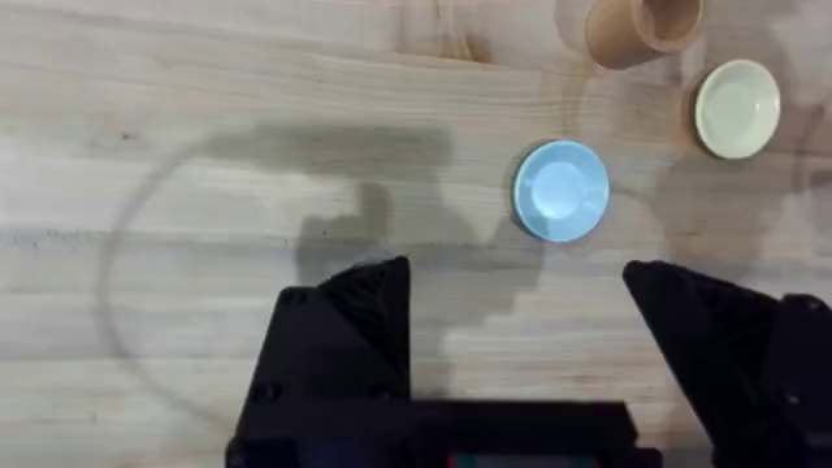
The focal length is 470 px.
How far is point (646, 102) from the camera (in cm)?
38.3
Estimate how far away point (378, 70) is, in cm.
34.1
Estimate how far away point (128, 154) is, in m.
0.32
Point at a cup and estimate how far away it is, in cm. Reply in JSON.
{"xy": [640, 26], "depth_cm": 31.4}
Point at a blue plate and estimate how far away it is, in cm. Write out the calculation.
Pixel: (560, 191)
Edges: (559, 141), (559, 242)
Span in pixels = 242 - 141 = 101 px
Actual span ≈ 7.9 cm
Depth = focal length · actual span / span in pixels = 470 · 7.9 / 101 = 36.8 cm
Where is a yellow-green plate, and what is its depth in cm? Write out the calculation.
Pixel: (736, 109)
Edges: (735, 60), (735, 159)
Span in pixels = 159 - 60 = 99 px
Actual span ≈ 7.9 cm
Depth = focal length · actual span / span in pixels = 470 · 7.9 / 99 = 37.5 cm
